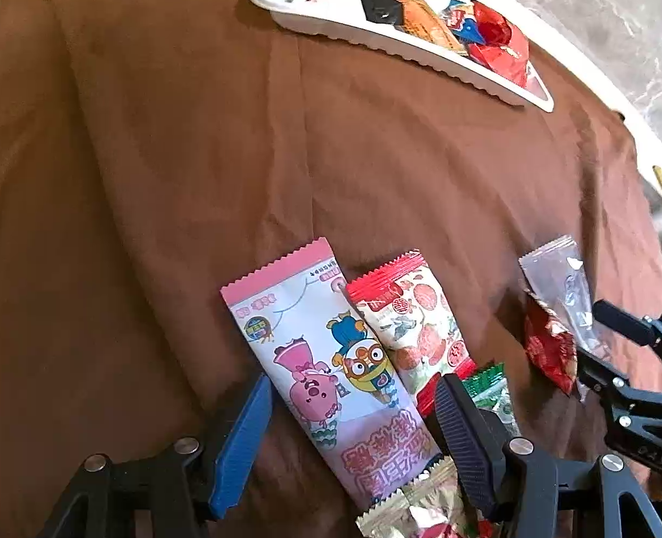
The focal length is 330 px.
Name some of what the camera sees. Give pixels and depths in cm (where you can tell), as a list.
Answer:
- red-and-white packet (411, 322): 16.2 cm
- pink cartoon snack packet (319, 359): 14.6 cm
- green packet (492, 391): 16.6 cm
- red disc (433, 537)

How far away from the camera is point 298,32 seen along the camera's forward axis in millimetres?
213

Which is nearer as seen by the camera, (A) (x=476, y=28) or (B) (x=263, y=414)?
(B) (x=263, y=414)

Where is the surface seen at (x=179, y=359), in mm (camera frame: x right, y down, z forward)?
(-70, 39, 136)

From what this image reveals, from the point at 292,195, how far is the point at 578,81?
61.9 centimetres

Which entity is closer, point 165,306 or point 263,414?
point 263,414

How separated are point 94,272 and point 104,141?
2.99 inches

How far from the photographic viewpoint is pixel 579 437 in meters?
0.193

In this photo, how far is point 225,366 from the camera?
14.0cm

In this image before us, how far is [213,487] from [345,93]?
0.743 feet

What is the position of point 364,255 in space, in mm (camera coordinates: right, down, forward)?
(18, -7, 177)

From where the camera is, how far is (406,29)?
236mm

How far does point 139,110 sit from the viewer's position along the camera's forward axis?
15.5 cm

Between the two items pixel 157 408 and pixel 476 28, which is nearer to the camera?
pixel 157 408

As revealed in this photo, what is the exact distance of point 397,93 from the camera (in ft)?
0.736

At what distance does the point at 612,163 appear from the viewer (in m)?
0.365

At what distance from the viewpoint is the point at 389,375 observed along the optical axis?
0.151 metres

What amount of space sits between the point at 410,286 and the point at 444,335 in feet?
0.107
